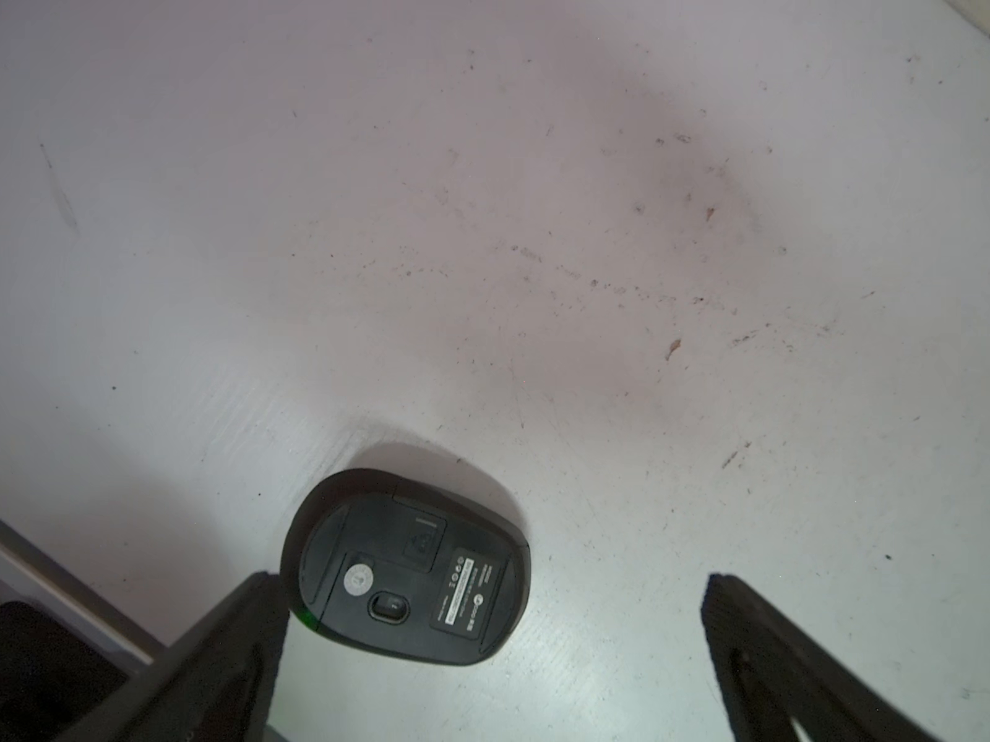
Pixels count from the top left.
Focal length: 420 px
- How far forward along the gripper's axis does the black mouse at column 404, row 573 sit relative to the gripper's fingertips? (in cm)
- 4.3 cm from the fingertips.
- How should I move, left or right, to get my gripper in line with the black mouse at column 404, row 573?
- left
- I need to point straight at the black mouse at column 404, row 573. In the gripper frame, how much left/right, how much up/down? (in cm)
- Move 3.9 cm to the left and 4.8 cm down.
